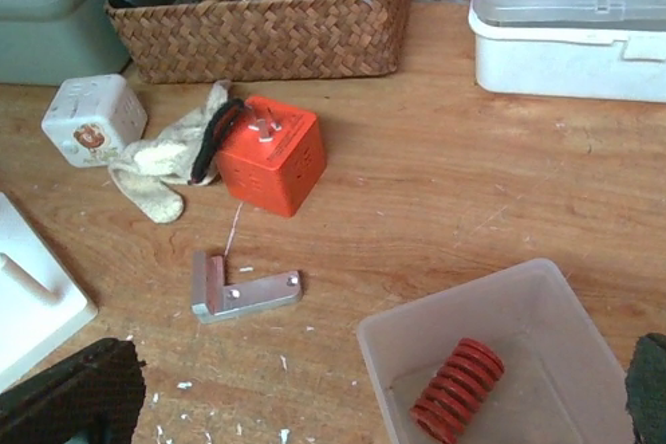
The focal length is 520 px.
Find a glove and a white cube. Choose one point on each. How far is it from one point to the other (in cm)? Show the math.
Glove: at (162, 161), depth ≈ 38.7 cm
White cube: at (93, 118), depth ≈ 40.8 cm
Gap across the image ≈ 7.3 cm
Depth gap = 40.8 - 38.7 = 2.1 cm
Total distance = √(gap across the image² + depth gap²) = √(7.3² + 2.1²) = 7.6 cm
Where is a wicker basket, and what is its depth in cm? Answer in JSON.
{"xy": [263, 11], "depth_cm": 43.5}
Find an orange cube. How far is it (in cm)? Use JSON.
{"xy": [271, 153], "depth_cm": 36.0}
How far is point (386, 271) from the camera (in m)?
0.359
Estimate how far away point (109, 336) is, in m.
0.346
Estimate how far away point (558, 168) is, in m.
0.403
